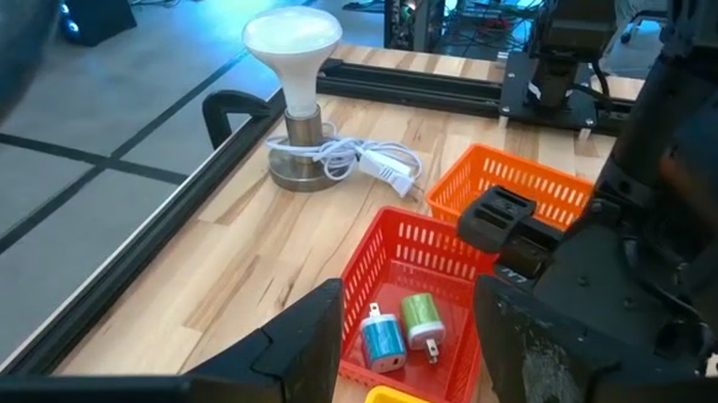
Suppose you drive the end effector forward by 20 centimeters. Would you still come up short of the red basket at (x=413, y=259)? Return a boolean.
True
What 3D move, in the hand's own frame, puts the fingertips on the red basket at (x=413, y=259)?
Right: 2.4 centimeters, down: 10.2 centimeters, forward: 24.6 centimeters
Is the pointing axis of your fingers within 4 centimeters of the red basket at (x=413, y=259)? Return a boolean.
False
